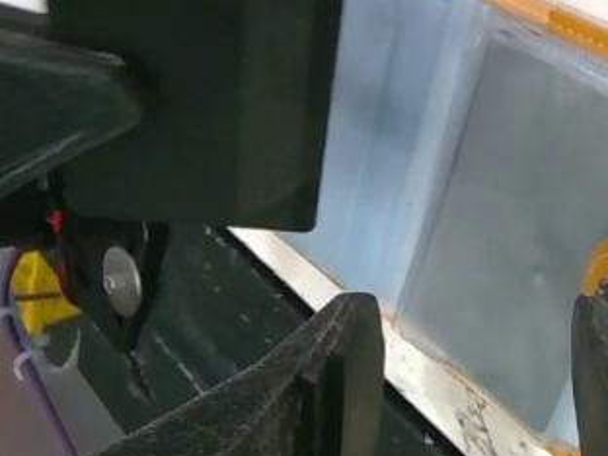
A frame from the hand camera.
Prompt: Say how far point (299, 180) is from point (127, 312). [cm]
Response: About 21.2 centimeters.

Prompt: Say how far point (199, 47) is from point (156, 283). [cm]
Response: About 21.3 centimeters.

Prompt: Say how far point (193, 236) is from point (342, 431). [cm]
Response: About 24.2 centimeters.

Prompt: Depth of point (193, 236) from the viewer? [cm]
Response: Maybe 34.6 centimeters.

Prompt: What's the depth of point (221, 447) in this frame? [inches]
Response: 3.3 inches from the camera.

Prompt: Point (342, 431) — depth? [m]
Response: I'd say 0.110 meters.

